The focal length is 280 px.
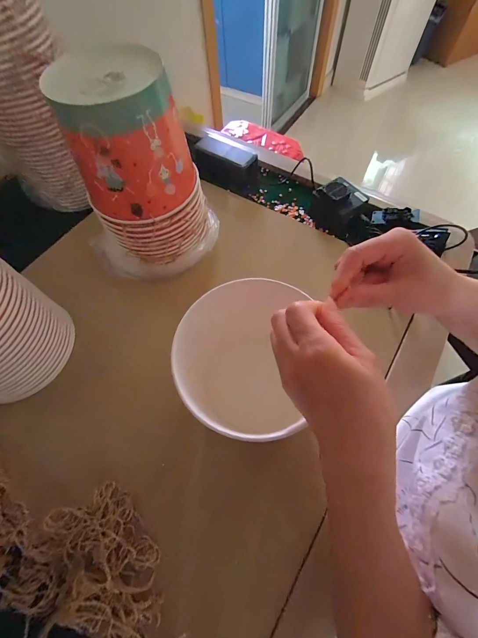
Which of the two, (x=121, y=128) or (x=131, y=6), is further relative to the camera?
(x=131, y=6)

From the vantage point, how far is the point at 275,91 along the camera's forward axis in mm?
1891

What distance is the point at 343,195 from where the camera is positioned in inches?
19.30

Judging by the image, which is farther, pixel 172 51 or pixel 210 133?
pixel 172 51

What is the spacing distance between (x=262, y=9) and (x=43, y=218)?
2.096m

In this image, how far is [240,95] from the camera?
2.056 metres

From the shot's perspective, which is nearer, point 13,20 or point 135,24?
point 13,20

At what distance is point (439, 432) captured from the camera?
28.0cm

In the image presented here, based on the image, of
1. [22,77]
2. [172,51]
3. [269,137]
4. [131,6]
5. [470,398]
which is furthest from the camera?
[172,51]

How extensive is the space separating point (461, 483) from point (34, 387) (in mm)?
494

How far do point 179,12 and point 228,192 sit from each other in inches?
41.76

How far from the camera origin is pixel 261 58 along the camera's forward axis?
75.93 inches

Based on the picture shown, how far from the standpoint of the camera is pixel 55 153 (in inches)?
18.41

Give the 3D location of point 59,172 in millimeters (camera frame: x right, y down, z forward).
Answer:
(-317, -259, 493)

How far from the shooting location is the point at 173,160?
1.132ft

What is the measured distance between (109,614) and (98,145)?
0.474 metres

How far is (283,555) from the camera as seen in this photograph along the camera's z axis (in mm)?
372

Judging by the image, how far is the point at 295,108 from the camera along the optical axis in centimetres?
210.7

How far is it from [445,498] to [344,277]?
19.8 centimetres

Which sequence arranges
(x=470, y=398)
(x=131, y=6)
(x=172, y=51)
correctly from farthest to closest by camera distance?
(x=172, y=51) → (x=131, y=6) → (x=470, y=398)

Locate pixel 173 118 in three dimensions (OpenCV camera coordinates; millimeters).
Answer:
(-77, -236, 329)

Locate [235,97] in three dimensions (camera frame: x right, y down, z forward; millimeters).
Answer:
(-24, -1633, 2057)

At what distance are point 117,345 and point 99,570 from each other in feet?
1.128
